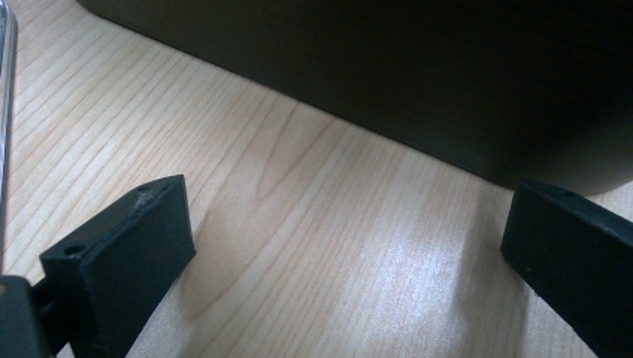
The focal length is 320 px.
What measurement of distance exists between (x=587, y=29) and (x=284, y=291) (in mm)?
88

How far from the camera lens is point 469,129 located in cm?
8.8

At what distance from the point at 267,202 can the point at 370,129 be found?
1.67 inches

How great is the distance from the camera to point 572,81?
0.211 feet

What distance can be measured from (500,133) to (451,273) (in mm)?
41

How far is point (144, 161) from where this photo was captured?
0.11 m

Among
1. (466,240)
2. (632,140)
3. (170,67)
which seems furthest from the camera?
(170,67)

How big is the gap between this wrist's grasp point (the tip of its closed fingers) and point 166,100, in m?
0.07

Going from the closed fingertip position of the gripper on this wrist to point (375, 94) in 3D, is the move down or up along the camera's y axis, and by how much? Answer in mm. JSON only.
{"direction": "up", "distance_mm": 31}

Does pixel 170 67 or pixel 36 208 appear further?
pixel 170 67

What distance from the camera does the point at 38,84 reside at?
0.397ft

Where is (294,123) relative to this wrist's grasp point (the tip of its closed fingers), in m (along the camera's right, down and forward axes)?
(-0.018, -0.026, 0.002)

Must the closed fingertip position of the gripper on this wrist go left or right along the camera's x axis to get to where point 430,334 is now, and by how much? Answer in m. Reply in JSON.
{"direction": "right", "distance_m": 0.020}

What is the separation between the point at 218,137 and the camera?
111mm

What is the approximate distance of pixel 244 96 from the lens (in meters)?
0.12

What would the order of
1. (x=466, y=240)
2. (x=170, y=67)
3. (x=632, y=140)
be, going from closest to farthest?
(x=632, y=140) → (x=466, y=240) → (x=170, y=67)

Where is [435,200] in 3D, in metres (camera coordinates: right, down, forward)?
(0.038, 0.007, 0.102)

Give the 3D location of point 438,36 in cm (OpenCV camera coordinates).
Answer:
(2.7, -3.1, 7.0)

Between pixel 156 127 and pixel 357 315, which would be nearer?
pixel 357 315

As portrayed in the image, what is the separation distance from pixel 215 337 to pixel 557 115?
0.10 m

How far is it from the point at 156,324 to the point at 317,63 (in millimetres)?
86

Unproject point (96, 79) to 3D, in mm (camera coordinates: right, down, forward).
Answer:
(-83, -38, 122)

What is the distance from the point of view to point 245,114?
0.379 ft

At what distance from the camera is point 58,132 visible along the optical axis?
0.368 ft

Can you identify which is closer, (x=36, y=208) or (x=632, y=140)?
(x=632, y=140)

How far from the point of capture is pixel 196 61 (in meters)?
0.13

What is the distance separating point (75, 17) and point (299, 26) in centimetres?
11.3
